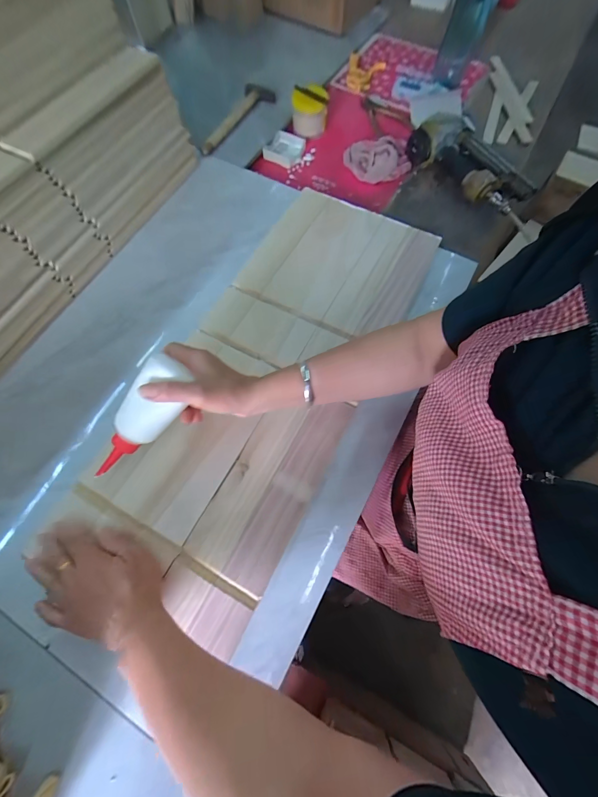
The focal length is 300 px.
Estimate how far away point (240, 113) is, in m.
0.66
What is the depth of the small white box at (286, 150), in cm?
67.0
